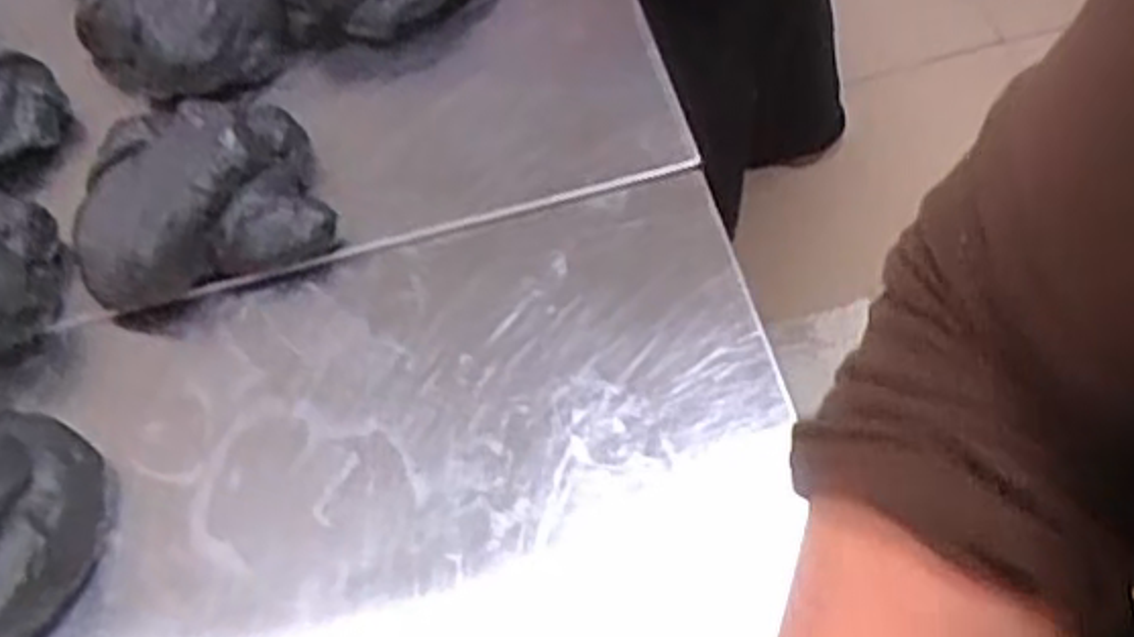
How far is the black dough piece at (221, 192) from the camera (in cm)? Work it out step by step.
Edge pixels: (72, 233), (314, 159)
True span ≈ 10.7 cm
Span in pixels = √((314 − 72)² + (233 − 159)²) = 253 px
Focal length ≈ 1240 px
Distance = focal length × true span ÷ span in pixels = 1240 × 10.7 ÷ 253 = 52.4 cm
